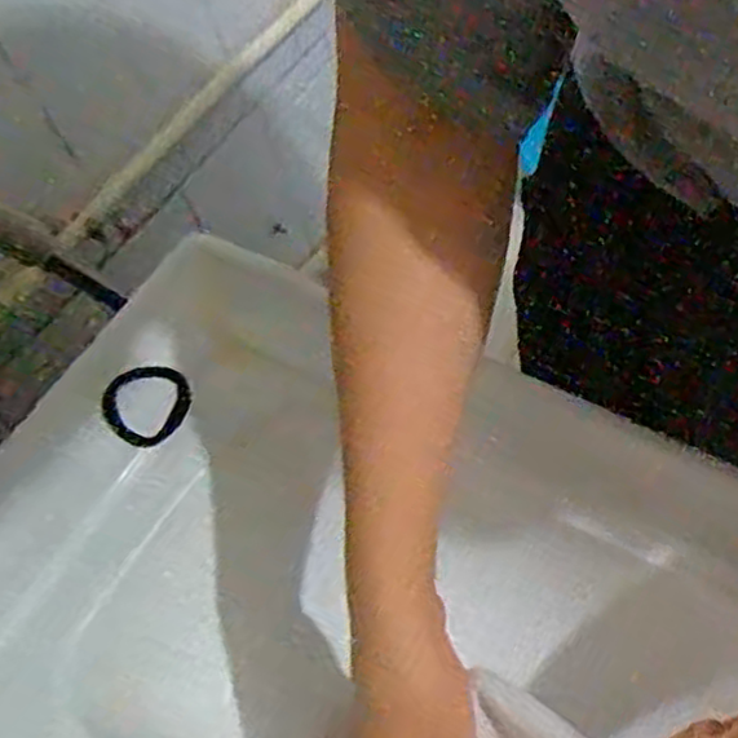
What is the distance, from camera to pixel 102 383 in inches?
23.04

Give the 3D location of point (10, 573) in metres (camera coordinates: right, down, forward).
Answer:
(-0.189, 0.112, 0.552)

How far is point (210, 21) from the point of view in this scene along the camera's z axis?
37.66 inches

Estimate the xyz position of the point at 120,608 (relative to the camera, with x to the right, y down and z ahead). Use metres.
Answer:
(-0.132, 0.136, 0.553)

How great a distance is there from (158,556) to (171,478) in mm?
46

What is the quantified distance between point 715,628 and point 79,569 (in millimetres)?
373

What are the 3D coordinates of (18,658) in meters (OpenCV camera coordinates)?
(-0.179, 0.156, 0.537)

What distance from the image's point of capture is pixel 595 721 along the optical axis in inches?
19.57

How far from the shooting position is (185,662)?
22.01 inches

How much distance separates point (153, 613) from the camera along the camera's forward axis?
0.558m

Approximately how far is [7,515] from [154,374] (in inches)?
4.37

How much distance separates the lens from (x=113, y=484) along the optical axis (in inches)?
22.44

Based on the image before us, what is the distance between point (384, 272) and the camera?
365mm

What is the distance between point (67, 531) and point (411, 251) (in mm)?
308

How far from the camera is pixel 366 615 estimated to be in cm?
39.0

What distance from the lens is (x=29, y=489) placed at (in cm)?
56.6
